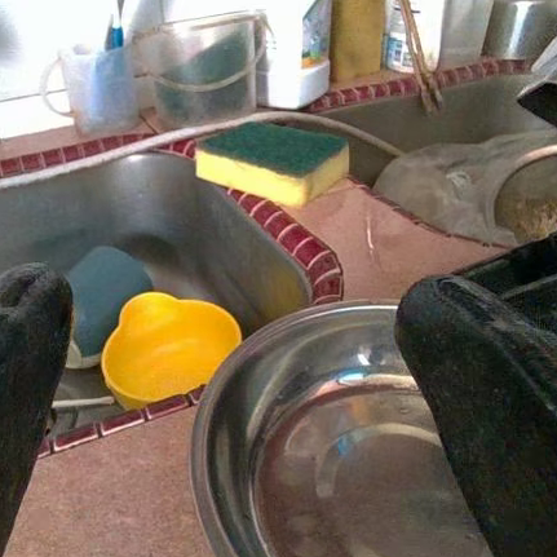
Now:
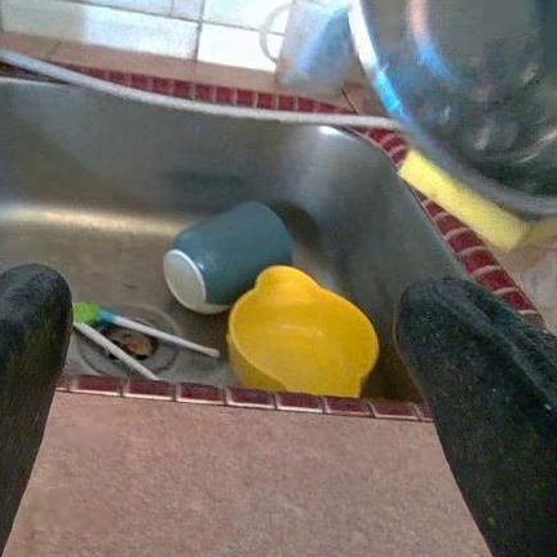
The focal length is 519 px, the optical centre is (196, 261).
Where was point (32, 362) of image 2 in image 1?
on the gripper
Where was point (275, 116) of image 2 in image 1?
[83, 164]
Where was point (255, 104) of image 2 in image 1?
[64, 159]
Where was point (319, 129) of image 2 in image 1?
[129, 160]
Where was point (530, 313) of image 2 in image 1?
[326, 254]
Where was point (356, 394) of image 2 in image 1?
hidden
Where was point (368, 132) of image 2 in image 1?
[171, 146]
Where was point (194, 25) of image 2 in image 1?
out of view
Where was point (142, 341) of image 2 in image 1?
hidden
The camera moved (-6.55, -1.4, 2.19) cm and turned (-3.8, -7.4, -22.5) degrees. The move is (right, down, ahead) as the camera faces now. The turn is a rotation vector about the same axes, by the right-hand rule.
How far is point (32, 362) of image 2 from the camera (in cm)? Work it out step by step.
In image 1: it moves with the camera, so can't triangulate
Depth ≈ 8.0 cm
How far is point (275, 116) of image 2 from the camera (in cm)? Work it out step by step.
In image 1: (83, 164)
Lens distortion: small
Without the rotation = (83, 164) rotated by (3.8, 7.4, 22.5) degrees = (201, 107)
Parallax in x = 201 - 275 = -74 px
Pixels from centre = 201 - 196 = 5 px
Depth = (focal length · move right - pixels from centre · move ahead) / parallax = (519 · (-6.55) - 5 · 2.19) / (-74) = (-3399.45 - 10.95) / (-74) = -3410.4 / (-74) = 46.1 cm
